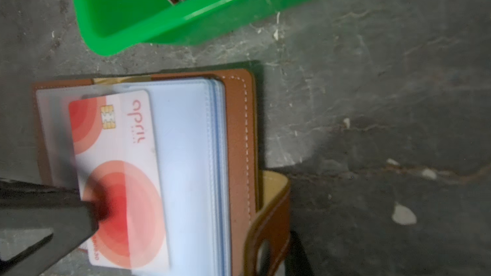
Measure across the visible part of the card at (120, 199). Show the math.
True size ≈ 8.7 cm
Edges: (107, 95), (129, 269)
Size in the image = √((129 − 107)² + (269 − 95)²) = 175 px
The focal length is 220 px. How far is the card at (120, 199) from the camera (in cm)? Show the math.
Distance from the camera = focal length × true size ÷ size in the image = 220 × 8.7 ÷ 175 = 10.9 cm
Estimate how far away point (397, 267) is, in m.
0.08
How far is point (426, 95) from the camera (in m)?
0.08
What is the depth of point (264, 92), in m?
0.10
